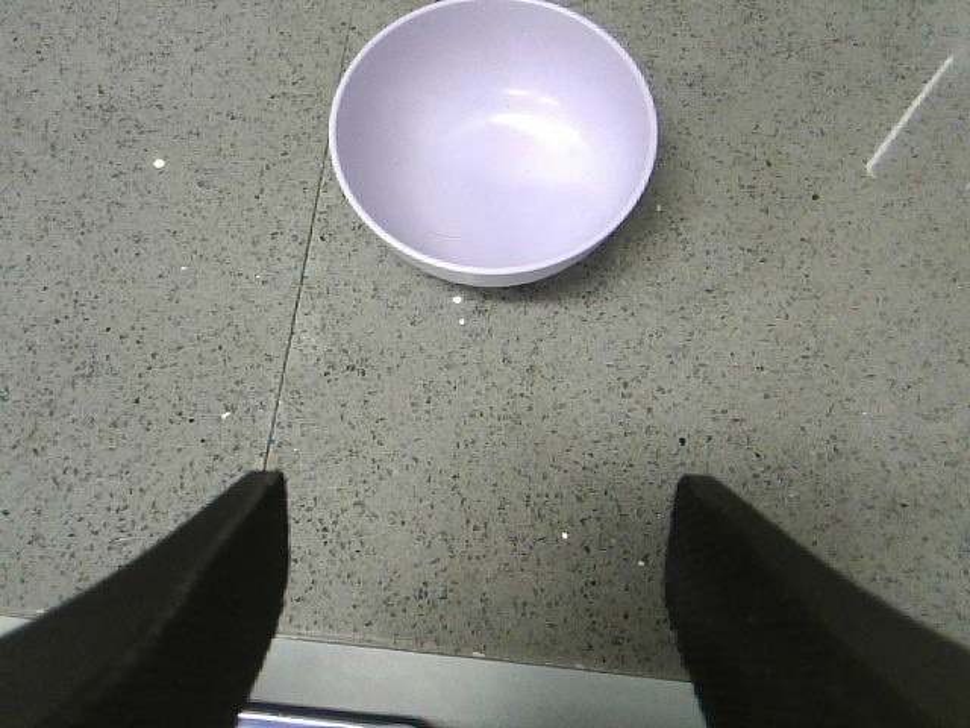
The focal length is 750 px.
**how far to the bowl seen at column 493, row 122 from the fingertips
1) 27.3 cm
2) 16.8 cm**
1)

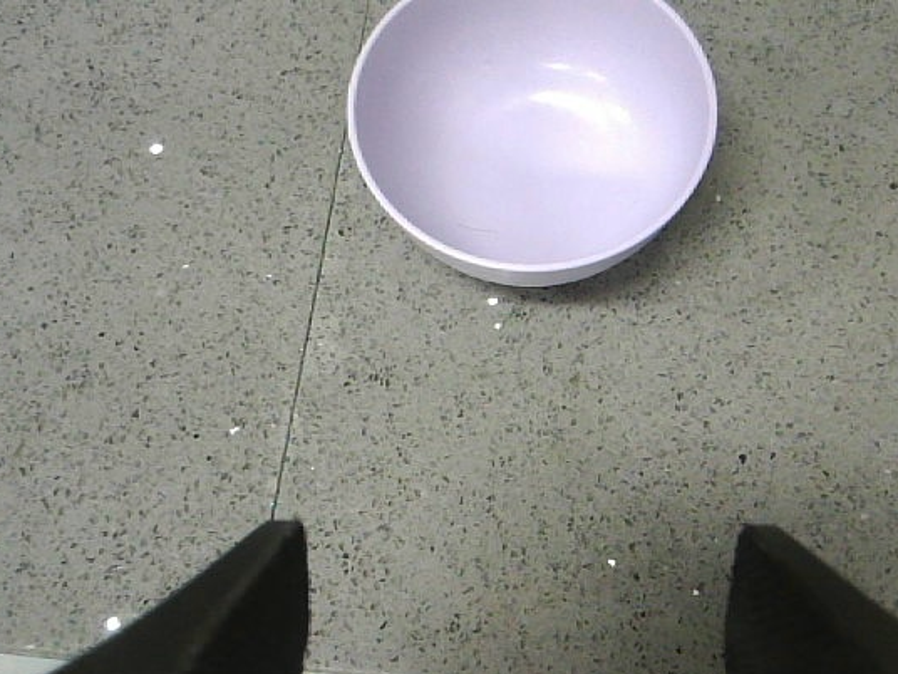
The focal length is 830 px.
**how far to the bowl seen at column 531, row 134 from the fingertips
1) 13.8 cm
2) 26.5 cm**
2)

